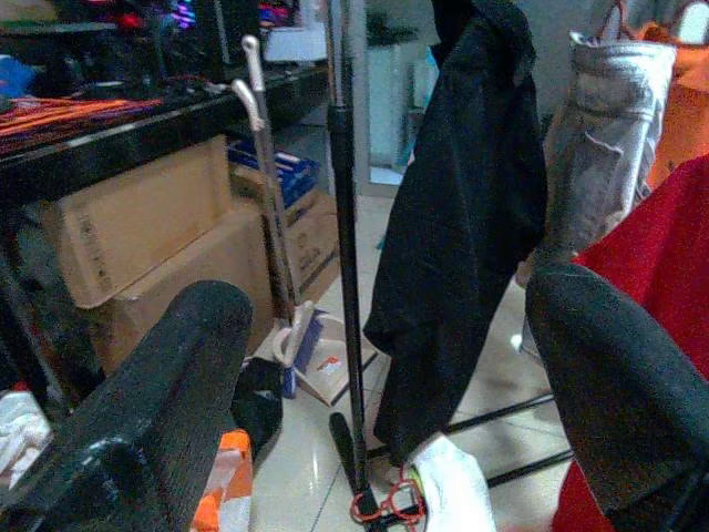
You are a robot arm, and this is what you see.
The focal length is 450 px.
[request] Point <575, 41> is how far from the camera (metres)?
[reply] It's about 0.557 m away.
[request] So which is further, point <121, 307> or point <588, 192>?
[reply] Point <121, 307>, it's more distant.
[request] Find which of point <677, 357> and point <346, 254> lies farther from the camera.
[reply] I'd go with point <346, 254>.
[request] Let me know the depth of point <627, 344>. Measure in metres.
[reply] The camera is 0.072 m from point <627, 344>.
